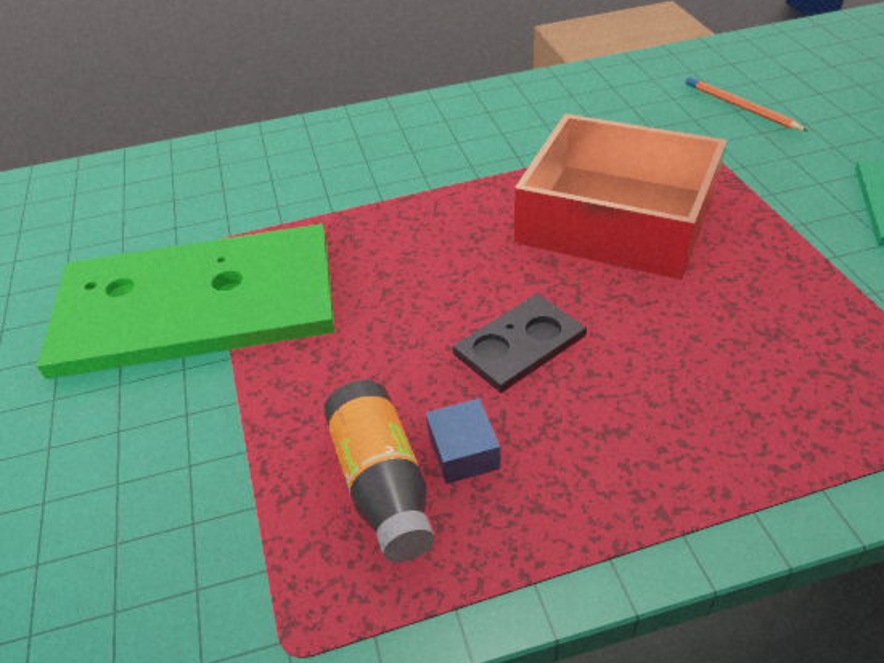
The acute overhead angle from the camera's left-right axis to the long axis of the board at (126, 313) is 9 deg.
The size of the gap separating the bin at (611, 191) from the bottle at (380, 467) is 21 centimetres.
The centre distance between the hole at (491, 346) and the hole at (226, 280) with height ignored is 22 centimetres.
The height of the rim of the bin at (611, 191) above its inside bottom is 5 centimetres.
